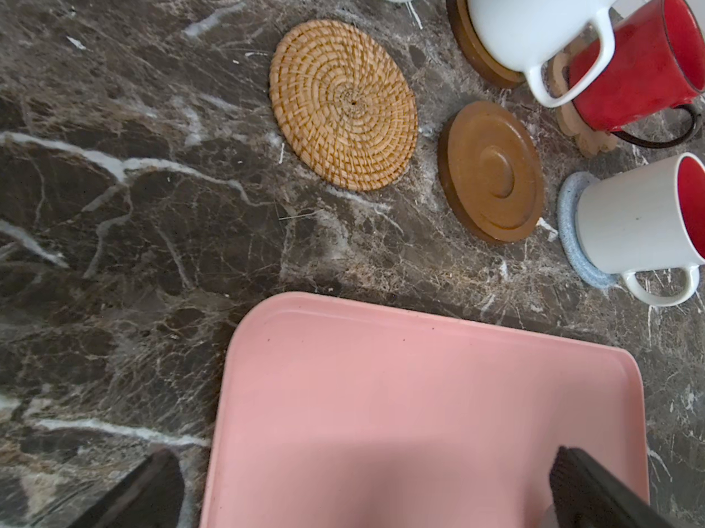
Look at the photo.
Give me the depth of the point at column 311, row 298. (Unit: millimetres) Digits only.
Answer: 203
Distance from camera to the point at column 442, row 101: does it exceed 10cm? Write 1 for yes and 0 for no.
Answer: 1
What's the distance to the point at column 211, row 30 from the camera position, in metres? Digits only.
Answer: 0.212
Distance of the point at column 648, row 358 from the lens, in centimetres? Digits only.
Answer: 38.5
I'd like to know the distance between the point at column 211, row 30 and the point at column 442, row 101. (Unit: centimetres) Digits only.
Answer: 16.9
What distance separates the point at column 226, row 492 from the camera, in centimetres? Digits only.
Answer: 18.1
